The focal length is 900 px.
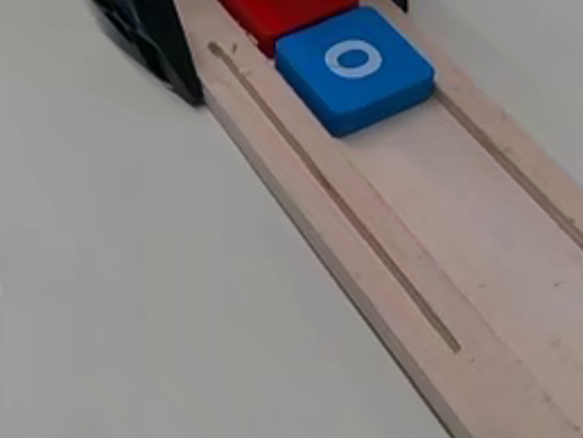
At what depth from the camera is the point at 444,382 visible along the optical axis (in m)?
0.196

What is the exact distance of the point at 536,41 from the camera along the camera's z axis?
0.263 m

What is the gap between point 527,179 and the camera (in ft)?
0.745

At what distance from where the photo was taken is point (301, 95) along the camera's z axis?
0.235 m

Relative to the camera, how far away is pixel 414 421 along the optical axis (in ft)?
0.641

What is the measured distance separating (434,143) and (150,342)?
90mm

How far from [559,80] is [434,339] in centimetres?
9.5

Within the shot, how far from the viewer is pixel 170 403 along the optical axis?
0.636 ft

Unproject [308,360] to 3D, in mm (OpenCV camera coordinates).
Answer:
(3, 31, 202)

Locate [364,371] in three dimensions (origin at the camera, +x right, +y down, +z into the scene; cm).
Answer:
(1.6, 3.4, 20.1)

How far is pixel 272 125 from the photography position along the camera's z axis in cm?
23.2

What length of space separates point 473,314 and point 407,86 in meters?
0.062

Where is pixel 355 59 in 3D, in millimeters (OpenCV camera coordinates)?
(17, -42, 235)

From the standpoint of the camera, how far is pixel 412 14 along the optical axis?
0.872 feet

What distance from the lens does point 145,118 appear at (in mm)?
237

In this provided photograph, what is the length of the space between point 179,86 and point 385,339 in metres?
0.088

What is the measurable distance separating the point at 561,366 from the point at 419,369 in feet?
0.104
